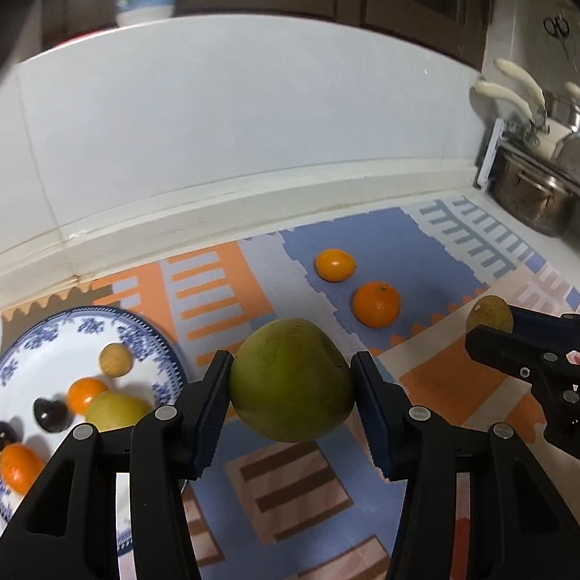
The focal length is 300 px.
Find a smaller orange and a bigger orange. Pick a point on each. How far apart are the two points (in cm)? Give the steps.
Smaller orange: at (334, 265), depth ≈ 26.9 cm
Bigger orange: at (375, 304), depth ≈ 22.9 cm
Offset across the image ≈ 4.3 cm
Depth offset = 26.9 - 22.9 = 4.0 cm
Straight-line distance = √(offset across the image² + depth offset²) = √(4.3² + 4.0²) = 5.9 cm
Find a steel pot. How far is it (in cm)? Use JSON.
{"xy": [530, 196], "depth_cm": 39.3}
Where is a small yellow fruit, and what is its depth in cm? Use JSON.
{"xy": [116, 359], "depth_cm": 18.3}
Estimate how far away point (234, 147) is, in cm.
28.8
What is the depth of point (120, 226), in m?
0.270
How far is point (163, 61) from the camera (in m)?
0.191
